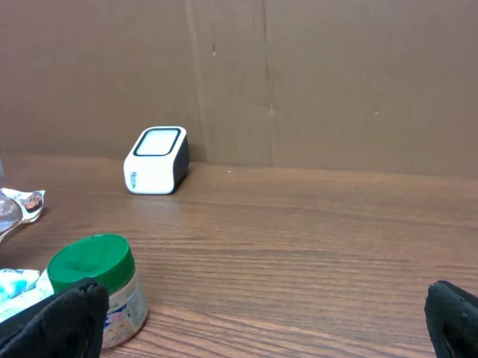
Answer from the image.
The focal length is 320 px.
With image rows numbered from the top starting at zero, is the row number of the white barcode scanner larger than that of the round green lid? -> no
If this photo were printed on thin paper and viewed from the printed side, on which side would the white barcode scanner be: right or left? -> left
To spot the round green lid near the end of an edge-to-edge sweep of the photo, should the sweep begin at the right or left edge? -> right
Sorting the round green lid and the white barcode scanner by pixel row counted from the top, largest first, which ends up first in the list: the round green lid or the white barcode scanner? -> the round green lid
If you faced the camera, which of your ears, left or right, would be farther from the round green lid? -> left
To back away from the white barcode scanner, should the gripper move toward the left or right side of the image? -> right
